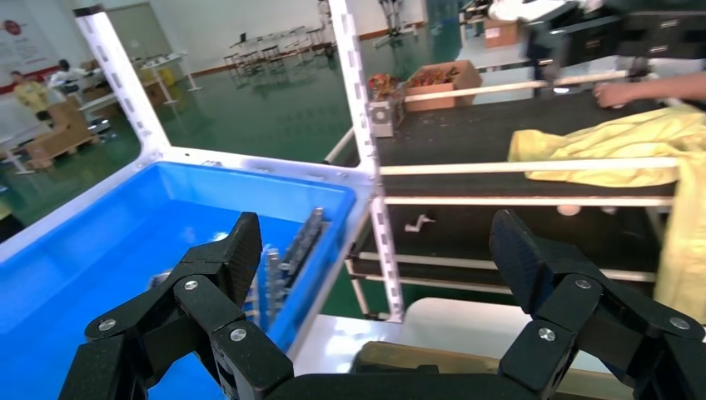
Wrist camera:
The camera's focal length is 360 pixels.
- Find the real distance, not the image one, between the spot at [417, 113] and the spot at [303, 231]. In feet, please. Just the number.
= 4.3
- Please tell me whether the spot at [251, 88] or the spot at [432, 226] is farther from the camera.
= spot at [251, 88]
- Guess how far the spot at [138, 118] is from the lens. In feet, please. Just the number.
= 2.4
